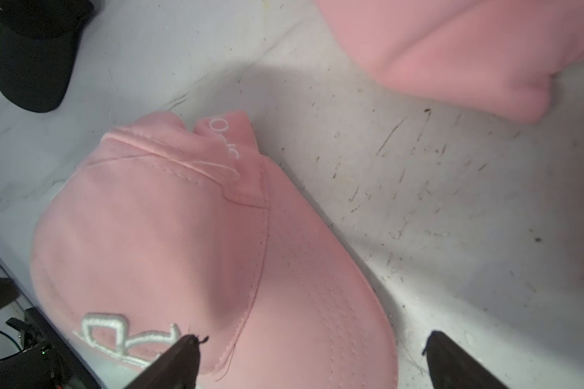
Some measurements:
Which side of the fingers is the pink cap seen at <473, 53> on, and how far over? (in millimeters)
Right 67 mm

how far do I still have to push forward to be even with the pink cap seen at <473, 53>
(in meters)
0.055 m

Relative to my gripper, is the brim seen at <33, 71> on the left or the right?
Left

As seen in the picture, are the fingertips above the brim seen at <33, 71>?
No

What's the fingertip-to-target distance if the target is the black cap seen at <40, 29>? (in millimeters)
368 mm

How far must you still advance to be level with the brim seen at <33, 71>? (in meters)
0.247 m

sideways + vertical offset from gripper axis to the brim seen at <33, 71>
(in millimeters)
Left 320 mm; up 97 mm

